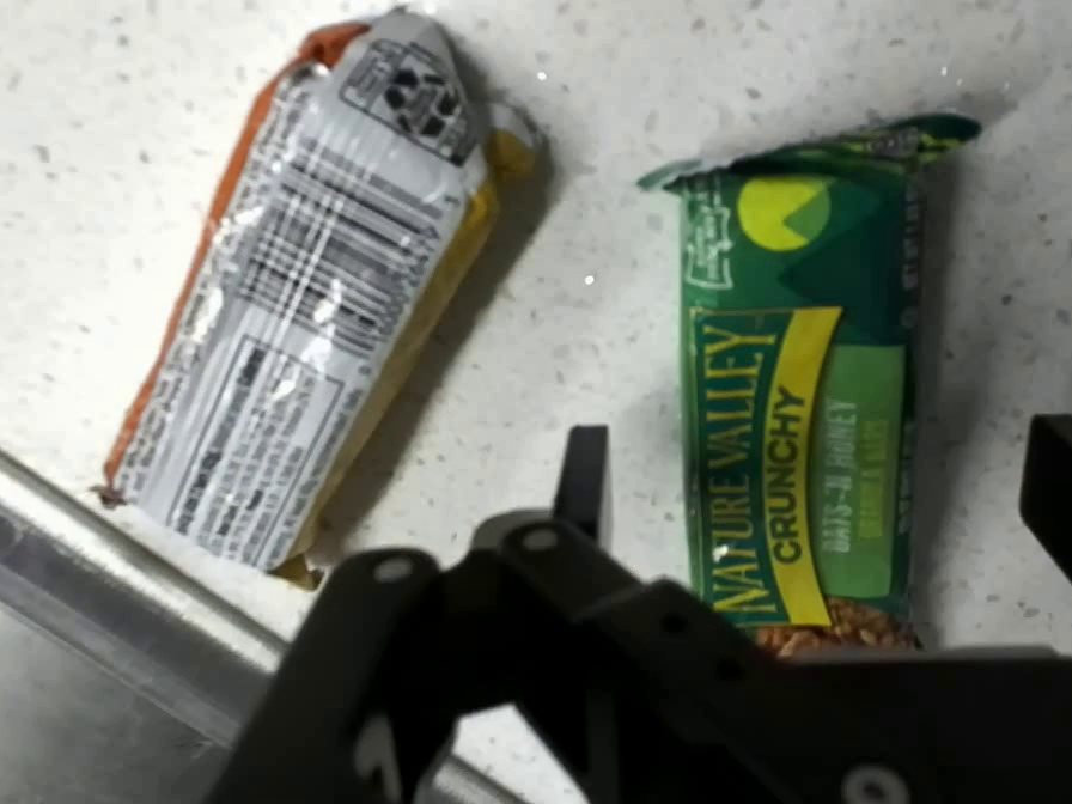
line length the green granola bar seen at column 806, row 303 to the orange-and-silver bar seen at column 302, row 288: 8.4 cm
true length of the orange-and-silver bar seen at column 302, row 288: 10.6 cm
